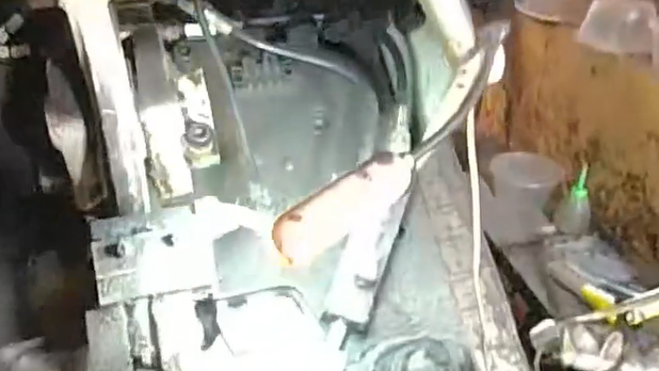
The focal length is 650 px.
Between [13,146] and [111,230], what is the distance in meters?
0.234

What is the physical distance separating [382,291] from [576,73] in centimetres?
88.3

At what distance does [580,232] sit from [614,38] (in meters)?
0.355

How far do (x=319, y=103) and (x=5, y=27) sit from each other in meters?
0.246

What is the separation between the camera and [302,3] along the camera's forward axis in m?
0.485

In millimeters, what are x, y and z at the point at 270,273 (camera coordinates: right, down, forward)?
(-46, 68, 504)

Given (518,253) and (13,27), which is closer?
(13,27)

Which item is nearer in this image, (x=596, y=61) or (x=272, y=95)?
(x=272, y=95)

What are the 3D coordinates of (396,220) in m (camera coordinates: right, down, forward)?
(0.049, 0.025, 0.481)

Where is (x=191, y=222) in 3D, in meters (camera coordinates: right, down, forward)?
(-0.067, 0.018, 0.319)

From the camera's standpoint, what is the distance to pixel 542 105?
1.354 metres

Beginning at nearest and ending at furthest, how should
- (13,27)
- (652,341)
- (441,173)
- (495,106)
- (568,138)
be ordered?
(13,27)
(652,341)
(441,173)
(568,138)
(495,106)

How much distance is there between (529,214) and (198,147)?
2.976 feet

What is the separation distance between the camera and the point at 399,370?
0.460 m

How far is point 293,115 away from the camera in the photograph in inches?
22.02

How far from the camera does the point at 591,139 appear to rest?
3.972 ft

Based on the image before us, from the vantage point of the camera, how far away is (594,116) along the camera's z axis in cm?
119.1

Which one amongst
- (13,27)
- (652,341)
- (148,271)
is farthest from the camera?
(652,341)

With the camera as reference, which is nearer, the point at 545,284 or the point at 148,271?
the point at 148,271

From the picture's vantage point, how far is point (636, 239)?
1.145 m

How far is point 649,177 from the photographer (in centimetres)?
107.5

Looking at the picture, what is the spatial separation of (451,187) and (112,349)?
85.3 centimetres

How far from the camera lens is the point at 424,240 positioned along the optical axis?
542 millimetres
